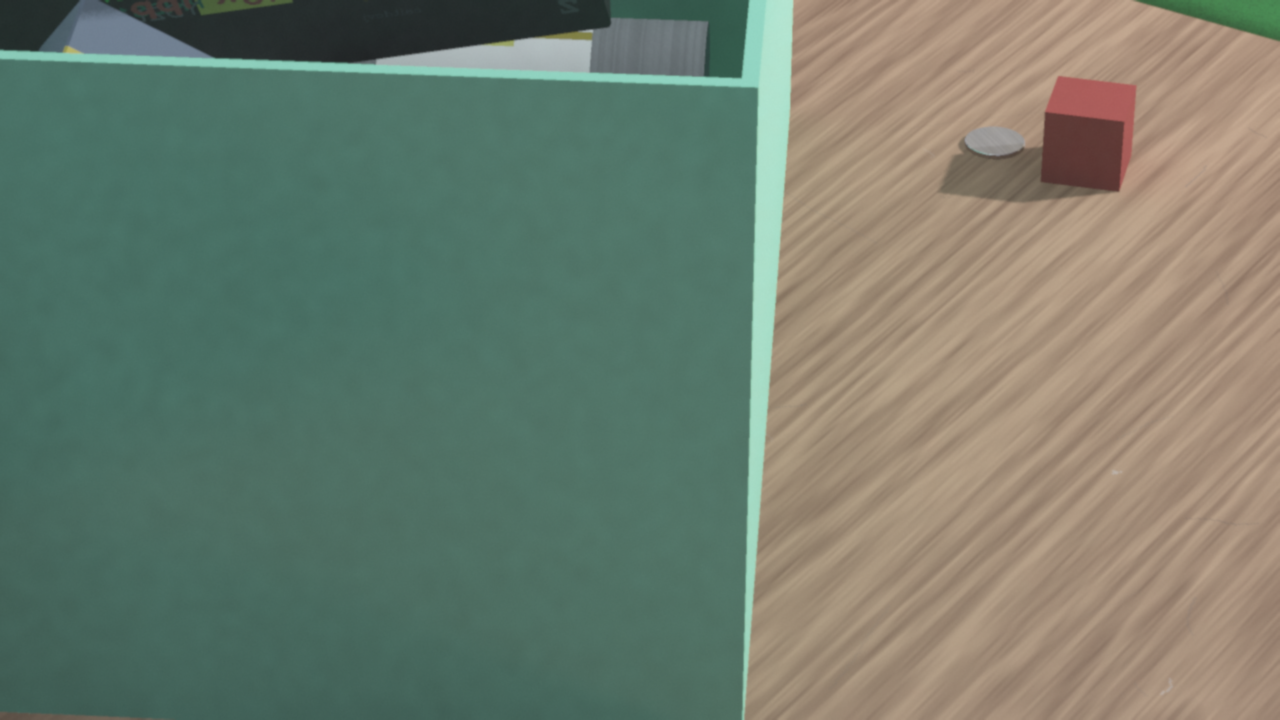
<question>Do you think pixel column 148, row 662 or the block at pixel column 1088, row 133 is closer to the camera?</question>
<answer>pixel column 148, row 662</answer>
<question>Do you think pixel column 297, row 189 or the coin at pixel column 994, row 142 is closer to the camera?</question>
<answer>pixel column 297, row 189</answer>
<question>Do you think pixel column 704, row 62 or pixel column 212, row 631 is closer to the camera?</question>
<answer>pixel column 212, row 631</answer>
